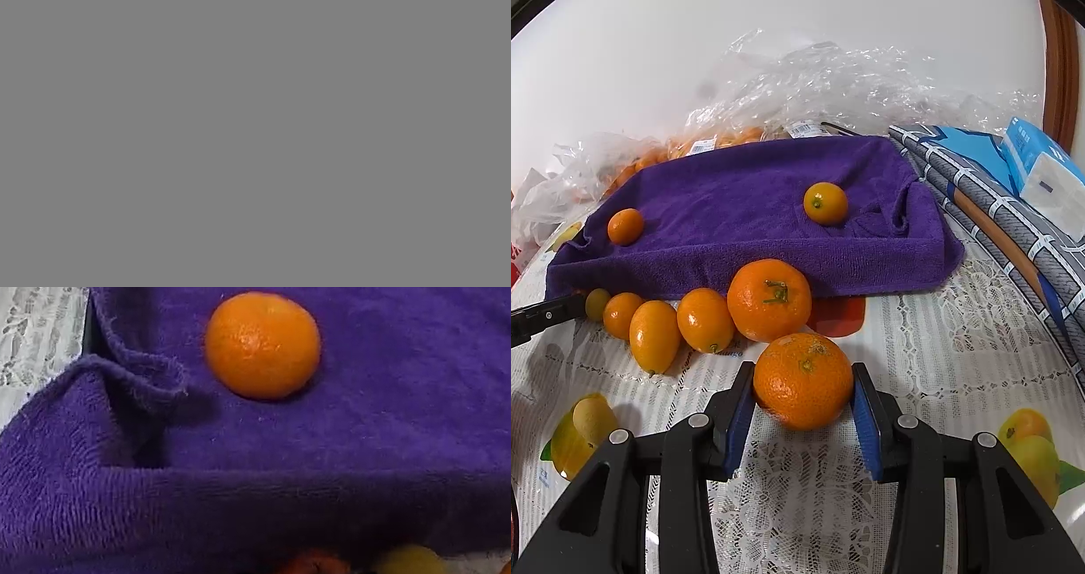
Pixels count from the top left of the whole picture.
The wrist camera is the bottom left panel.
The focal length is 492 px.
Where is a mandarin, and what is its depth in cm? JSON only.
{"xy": [261, 344], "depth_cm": 15.7}
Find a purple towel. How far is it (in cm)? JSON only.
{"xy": [394, 354], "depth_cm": 21.9}
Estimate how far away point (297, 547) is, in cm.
12.4
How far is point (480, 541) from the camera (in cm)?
15.1
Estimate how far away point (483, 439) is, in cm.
19.8
